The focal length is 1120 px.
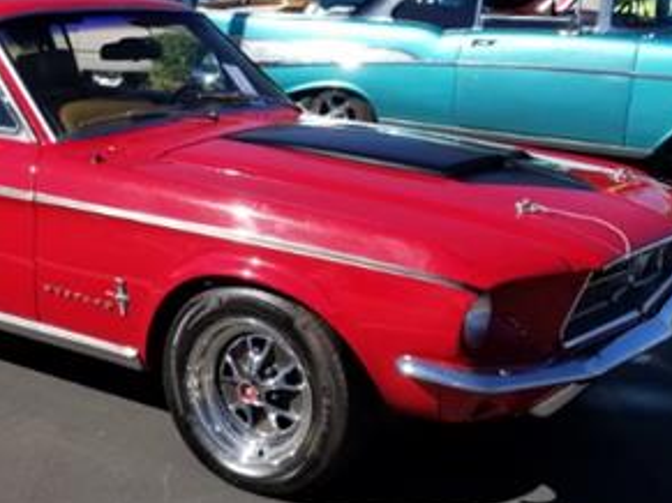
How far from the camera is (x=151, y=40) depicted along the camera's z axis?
451cm

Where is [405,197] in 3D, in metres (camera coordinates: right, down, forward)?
(0.21, -0.17, 3.51)

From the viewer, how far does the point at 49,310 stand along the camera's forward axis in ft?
12.7

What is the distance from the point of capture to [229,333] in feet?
11.5

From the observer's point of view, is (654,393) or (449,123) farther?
(449,123)

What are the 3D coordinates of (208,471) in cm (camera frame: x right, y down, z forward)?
(-43, 74, 372)

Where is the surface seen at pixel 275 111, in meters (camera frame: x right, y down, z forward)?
(-0.25, -0.57, 4.58)

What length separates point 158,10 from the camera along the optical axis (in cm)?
470

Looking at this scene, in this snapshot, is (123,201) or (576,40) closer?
(123,201)

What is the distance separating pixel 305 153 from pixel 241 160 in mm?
249

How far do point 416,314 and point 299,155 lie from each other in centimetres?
93

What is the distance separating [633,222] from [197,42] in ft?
6.65

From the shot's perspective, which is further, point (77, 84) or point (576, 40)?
point (576, 40)

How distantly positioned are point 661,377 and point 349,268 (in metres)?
2.15

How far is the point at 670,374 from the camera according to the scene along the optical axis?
489 centimetres

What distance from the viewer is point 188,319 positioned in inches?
139

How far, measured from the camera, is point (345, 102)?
8.55m

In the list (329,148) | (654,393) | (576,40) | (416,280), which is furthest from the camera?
(576,40)

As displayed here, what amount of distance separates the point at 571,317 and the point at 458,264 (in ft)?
1.51

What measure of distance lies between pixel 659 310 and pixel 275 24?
5.36 meters

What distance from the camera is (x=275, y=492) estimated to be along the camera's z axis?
11.6 feet

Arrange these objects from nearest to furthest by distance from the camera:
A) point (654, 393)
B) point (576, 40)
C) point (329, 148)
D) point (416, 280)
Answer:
point (416, 280) < point (329, 148) < point (654, 393) < point (576, 40)

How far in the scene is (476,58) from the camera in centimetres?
842
